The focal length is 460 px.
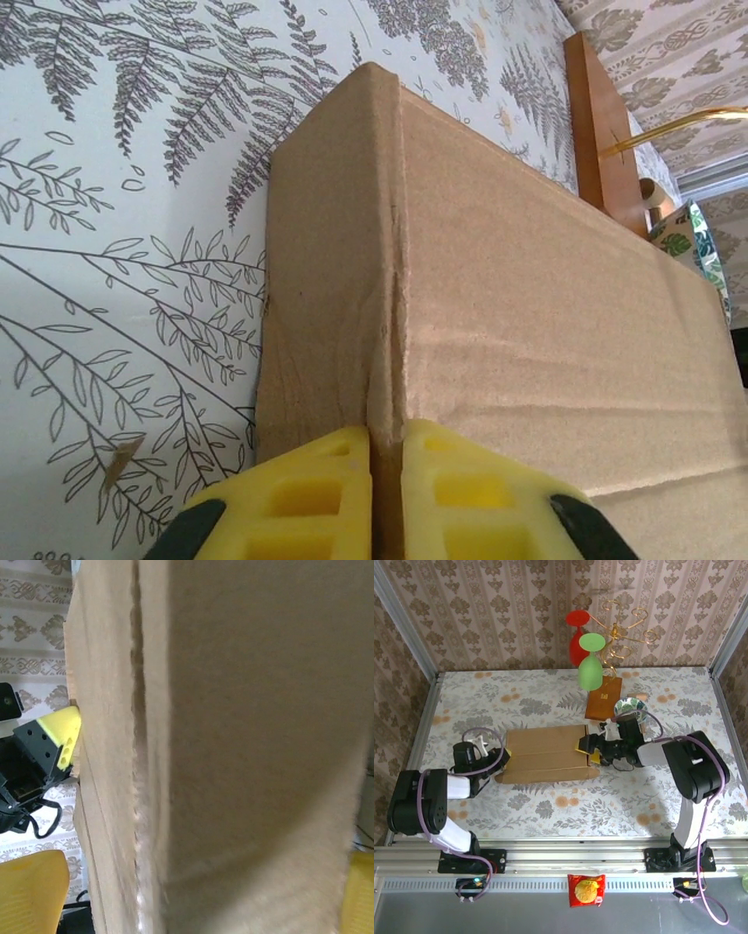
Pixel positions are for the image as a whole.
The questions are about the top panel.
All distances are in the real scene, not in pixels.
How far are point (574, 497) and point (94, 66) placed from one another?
0.441 feet

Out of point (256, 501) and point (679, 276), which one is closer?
point (256, 501)

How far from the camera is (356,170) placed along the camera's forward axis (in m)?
0.104

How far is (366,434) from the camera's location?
8.4 centimetres

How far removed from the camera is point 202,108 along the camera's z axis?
12.8 cm

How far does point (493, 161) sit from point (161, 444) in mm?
114

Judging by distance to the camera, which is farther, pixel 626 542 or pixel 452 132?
pixel 452 132

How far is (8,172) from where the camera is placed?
9.1 cm

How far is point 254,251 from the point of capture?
129 millimetres

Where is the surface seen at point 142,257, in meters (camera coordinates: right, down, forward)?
(-0.055, -0.006, 0.106)

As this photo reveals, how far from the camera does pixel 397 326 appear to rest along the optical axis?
8.9cm

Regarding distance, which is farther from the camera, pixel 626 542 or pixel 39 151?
pixel 39 151

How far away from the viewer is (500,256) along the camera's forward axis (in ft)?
0.420

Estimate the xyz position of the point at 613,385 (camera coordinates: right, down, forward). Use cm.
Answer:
(8.5, 3.8, 16.2)

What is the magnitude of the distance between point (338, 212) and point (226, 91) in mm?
61

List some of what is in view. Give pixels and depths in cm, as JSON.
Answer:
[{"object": "fern-print table", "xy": [128, 233], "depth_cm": 10.5}, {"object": "patterned bowl", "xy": [689, 246], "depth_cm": 38.7}, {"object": "paper box", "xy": [526, 338], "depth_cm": 13.0}]

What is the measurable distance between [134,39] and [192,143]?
0.097 feet

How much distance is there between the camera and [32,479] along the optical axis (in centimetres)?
8.2
